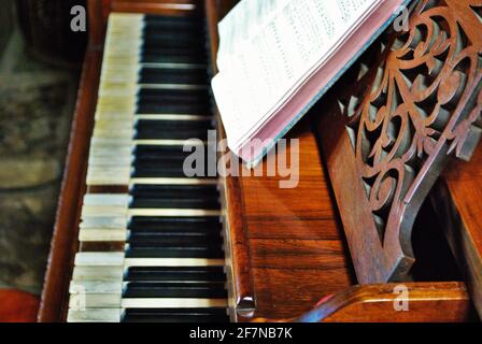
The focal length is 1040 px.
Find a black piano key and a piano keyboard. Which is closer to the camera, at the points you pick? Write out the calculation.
Black piano key: at (175, 315), depth ≈ 95.2 cm
Piano keyboard: at (150, 182), depth ≈ 105.4 cm
Compare the depths: 95.2 < 105.4
Answer: black piano key
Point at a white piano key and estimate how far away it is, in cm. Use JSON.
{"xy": [172, 303], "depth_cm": 95.9}
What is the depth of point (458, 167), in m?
0.811
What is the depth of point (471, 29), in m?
0.794
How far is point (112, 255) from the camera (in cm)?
98.6
